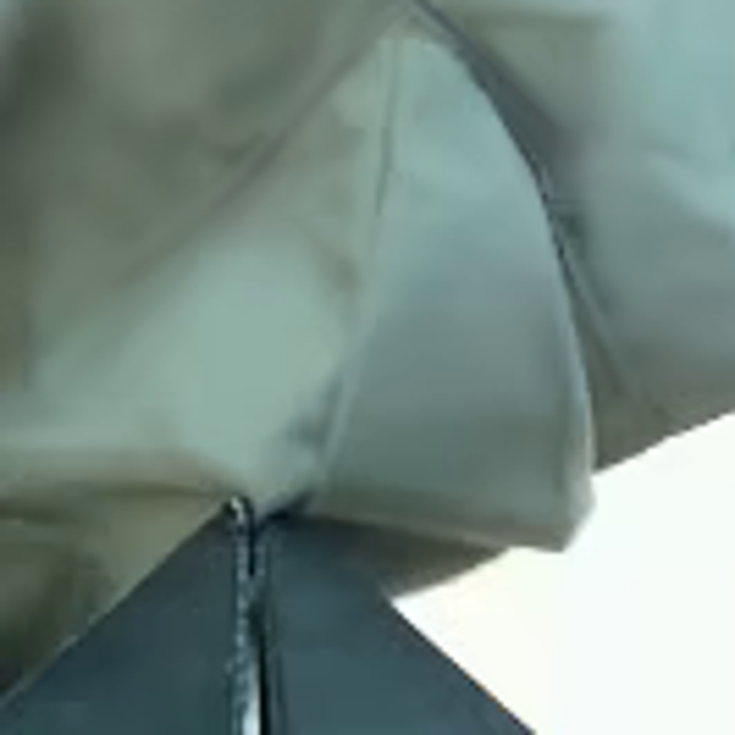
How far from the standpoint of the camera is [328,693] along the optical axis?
0.113 metres

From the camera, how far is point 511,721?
0.361ft

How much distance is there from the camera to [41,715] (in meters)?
0.104

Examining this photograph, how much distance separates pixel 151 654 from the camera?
117 millimetres

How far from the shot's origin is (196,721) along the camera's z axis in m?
0.106

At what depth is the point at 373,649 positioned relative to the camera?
12.1cm

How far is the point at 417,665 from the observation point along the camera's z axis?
0.388 ft

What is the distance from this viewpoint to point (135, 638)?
120 millimetres

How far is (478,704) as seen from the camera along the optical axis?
11.2 cm
